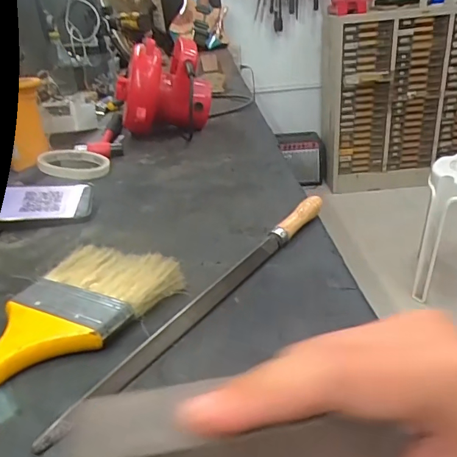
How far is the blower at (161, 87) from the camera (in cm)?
81.7
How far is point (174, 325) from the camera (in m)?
0.356
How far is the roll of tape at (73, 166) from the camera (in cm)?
69.8
